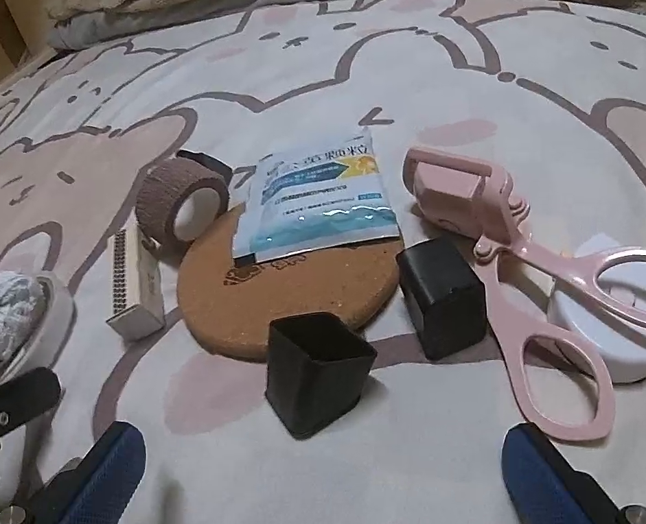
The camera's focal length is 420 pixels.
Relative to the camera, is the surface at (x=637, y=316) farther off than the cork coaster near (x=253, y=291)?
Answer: No.
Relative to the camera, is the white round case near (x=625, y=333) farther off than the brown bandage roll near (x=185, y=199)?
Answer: No.
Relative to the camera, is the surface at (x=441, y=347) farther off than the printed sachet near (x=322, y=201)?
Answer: No.
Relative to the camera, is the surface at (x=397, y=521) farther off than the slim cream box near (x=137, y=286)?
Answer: No.
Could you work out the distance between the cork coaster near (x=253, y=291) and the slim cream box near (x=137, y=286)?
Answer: 5.1 cm.
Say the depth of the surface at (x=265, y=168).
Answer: 23.0 cm.
